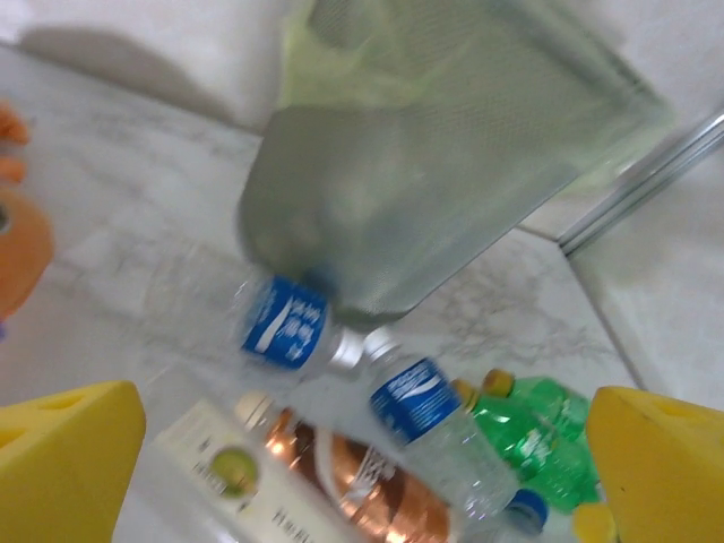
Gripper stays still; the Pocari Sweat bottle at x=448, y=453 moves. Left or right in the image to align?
Left
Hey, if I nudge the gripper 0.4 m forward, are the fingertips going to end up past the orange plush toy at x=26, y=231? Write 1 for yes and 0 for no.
1
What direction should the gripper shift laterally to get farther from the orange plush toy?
Right
